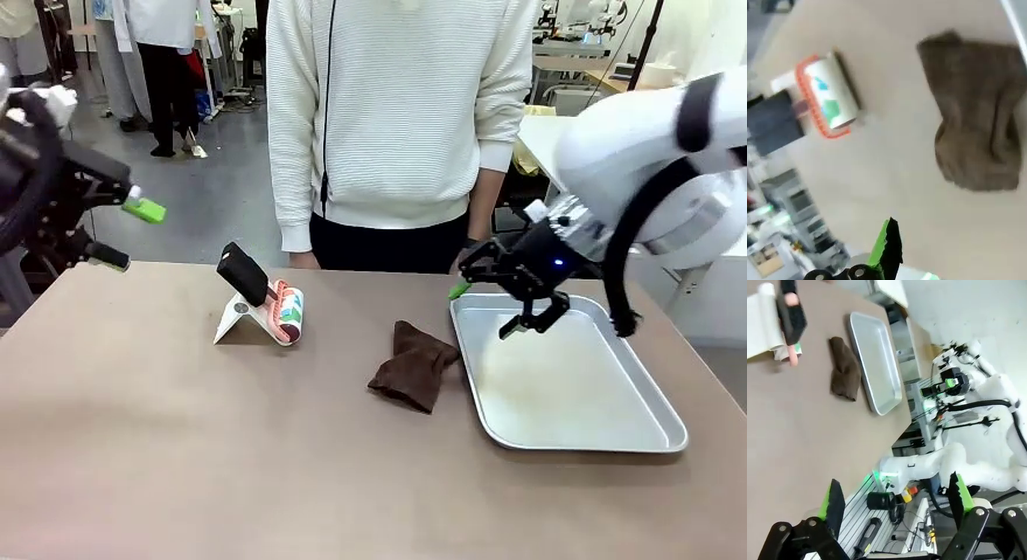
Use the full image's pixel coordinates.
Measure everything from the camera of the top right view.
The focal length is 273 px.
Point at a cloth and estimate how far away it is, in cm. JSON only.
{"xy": [979, 116], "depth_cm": 25.2}
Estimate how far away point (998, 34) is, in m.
0.23
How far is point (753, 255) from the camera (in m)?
2.30
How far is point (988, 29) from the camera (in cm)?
23.6
